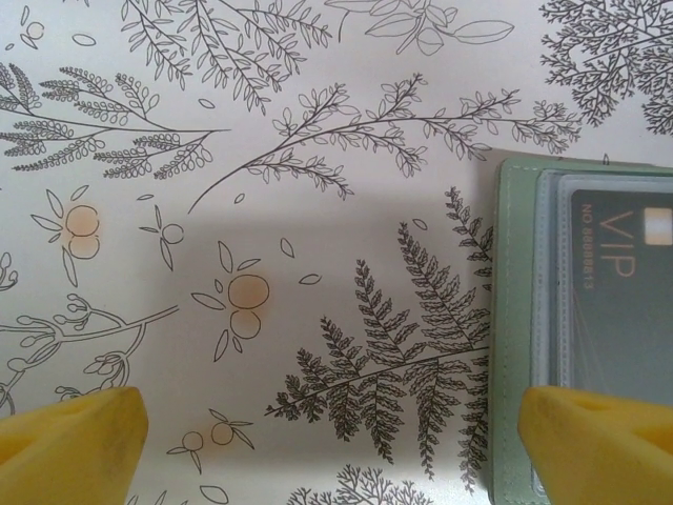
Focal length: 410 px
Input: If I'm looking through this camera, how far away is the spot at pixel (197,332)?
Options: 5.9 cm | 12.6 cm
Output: 12.6 cm
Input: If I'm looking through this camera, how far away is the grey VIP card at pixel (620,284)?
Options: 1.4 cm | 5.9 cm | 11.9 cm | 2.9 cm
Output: 11.9 cm
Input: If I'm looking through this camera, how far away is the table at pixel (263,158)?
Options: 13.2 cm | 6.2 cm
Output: 13.2 cm
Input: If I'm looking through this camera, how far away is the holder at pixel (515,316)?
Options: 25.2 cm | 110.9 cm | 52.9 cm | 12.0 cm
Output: 12.0 cm
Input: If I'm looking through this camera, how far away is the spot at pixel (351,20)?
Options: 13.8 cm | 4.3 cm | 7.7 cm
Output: 13.8 cm
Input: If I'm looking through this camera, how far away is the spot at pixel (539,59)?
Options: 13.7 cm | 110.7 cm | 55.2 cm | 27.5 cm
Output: 13.7 cm
